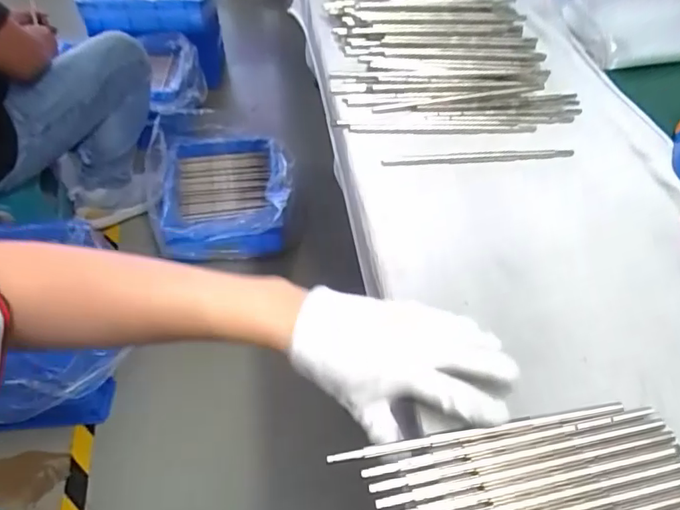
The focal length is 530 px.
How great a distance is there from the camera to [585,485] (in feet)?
1.06

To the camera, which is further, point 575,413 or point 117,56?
point 117,56

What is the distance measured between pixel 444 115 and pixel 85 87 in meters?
0.87

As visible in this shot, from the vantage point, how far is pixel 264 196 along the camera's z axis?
151.0cm

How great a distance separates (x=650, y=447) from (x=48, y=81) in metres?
1.23

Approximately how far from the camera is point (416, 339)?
0.38m

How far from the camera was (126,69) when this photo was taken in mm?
1191

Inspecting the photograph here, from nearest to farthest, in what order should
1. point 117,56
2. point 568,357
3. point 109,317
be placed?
point 109,317 → point 568,357 → point 117,56

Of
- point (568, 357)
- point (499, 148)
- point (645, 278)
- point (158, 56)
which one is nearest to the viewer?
point (568, 357)

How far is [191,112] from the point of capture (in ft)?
5.08

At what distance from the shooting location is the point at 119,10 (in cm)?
162.4

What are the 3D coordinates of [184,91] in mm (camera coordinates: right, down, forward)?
(-431, -455, 1553)

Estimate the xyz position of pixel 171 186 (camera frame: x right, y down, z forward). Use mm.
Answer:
(-454, -186, 1500)

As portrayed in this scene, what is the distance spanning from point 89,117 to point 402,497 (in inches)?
45.10

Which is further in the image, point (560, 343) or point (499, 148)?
point (499, 148)

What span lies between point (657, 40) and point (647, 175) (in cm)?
24.2

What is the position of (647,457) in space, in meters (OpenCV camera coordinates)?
(0.209, 0.138, 0.336)

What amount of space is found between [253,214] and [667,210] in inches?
41.83

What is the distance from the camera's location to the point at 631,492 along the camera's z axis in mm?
320

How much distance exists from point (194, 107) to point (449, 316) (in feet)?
4.31

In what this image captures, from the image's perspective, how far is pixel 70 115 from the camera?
3.917ft

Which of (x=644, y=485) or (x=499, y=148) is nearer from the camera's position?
(x=644, y=485)

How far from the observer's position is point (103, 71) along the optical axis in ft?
3.86
